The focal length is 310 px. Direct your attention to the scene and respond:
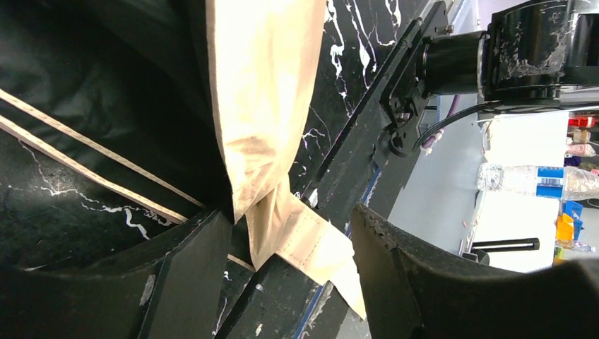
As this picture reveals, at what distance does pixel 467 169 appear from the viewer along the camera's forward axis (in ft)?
1.946

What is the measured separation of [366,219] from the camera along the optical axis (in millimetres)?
117

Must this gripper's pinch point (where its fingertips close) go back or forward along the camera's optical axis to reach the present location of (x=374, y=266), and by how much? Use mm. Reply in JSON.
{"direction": "back", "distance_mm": 42}

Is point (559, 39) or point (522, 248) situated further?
point (522, 248)

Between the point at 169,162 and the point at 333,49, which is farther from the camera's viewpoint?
the point at 333,49

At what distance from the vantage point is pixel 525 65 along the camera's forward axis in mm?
253

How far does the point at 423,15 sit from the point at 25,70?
36.9cm

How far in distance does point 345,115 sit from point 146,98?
155 mm

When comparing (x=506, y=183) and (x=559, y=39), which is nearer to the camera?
(x=559, y=39)

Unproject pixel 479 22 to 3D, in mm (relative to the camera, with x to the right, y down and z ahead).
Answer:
(331, -267, 538)

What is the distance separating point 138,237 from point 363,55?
217 mm

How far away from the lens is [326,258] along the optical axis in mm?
210

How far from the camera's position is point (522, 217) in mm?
2065

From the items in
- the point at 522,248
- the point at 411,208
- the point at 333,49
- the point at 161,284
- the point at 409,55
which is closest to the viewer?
the point at 161,284

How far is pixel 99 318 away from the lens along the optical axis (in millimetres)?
54

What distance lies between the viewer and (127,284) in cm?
5.8

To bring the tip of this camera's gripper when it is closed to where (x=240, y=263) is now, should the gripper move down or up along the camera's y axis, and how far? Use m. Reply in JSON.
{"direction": "down", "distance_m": 0.034}

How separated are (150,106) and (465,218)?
0.657 m

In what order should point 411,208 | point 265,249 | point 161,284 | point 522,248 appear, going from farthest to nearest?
point 522,248 > point 411,208 > point 265,249 > point 161,284

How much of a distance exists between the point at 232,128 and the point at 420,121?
0.299 metres

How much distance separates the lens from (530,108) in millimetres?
302

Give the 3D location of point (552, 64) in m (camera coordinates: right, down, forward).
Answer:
(0.208, -0.087, 0.243)

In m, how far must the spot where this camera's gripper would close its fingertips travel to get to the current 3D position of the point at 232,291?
0.063

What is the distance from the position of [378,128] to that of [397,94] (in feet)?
0.137

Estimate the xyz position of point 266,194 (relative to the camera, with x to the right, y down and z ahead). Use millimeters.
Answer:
(-14, 11, 156)

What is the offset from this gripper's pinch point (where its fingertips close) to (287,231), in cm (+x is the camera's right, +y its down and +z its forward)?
(-0.1, 1.9, 4.2)

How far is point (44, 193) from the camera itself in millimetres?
103
